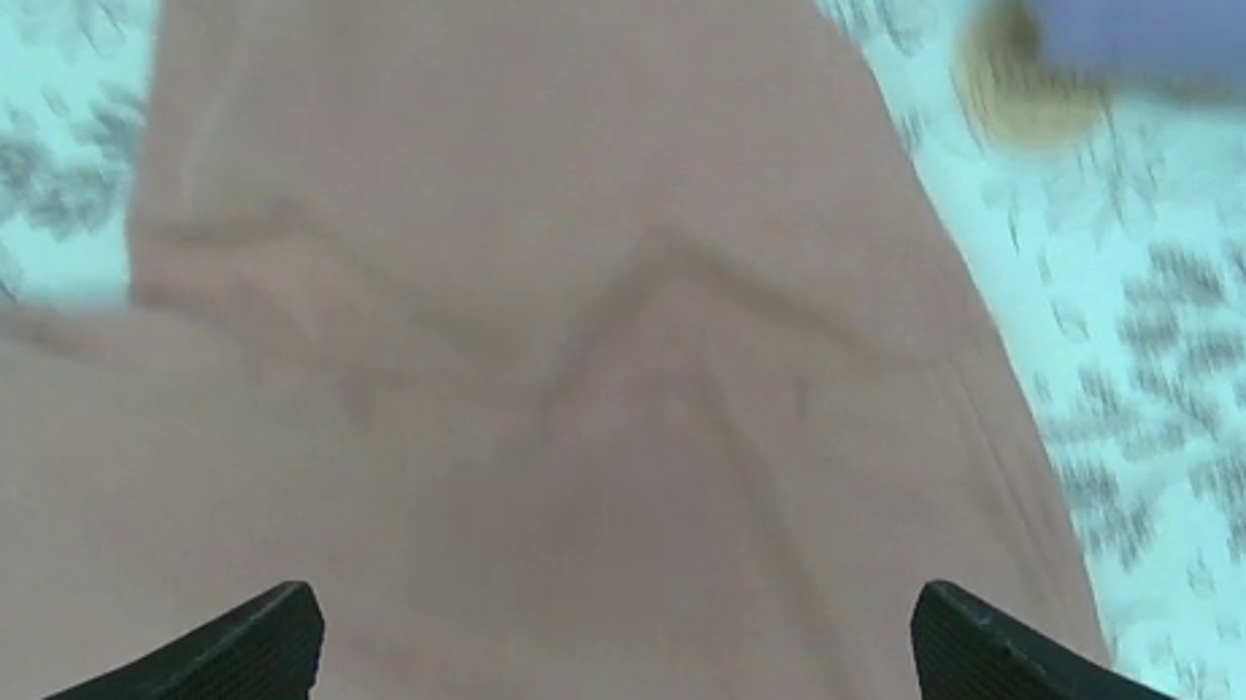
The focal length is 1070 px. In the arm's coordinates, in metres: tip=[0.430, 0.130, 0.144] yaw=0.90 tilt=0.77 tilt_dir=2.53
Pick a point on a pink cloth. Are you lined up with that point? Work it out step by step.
Pink cloth: at (563, 336)
Spot straight below the gripper: (648, 493)
Error right in the image ≈ -0.022 m
Error up in the image ≈ 0.040 m
Image right, in the arm's axes = (cos(yaw), sin(yaw)) = (cos(0.90), sin(0.90)) = (0.622, 0.783)
Image up, in the arm's axes = (-sin(yaw), cos(yaw)) = (-0.783, 0.622)
Move = error right × image right + error up × image up = -0.022 × (0.622, 0.783) + 0.040 × (-0.783, 0.622) = (-0.045, 0.008) m
Goal = tip + move = (0.430, 0.130) + (-0.045, 0.008) = (0.385, 0.138) m
Distance to move = √((-0.045)² + 0.008²) = 0.046 m
Lined up (within 0.02 m)? 0.046 ≥ 0.02, so no
